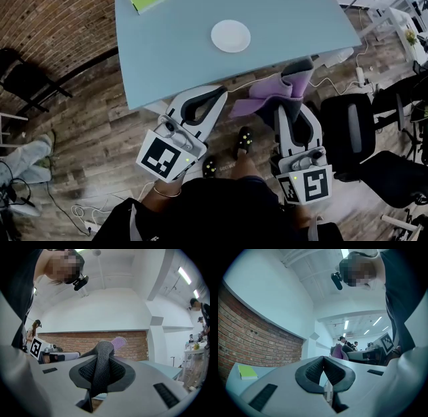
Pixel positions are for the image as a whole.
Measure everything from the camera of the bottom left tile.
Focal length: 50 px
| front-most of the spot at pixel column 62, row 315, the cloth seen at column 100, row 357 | The cloth seen at column 100, row 357 |
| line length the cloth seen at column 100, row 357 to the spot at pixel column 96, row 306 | 144.2 centimetres |
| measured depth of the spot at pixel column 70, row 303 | 161.5 centimetres |
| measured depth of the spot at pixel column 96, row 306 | 130.0 centimetres |
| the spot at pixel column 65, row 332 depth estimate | 135.1 centimetres |
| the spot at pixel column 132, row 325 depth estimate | 97.3 centimetres |
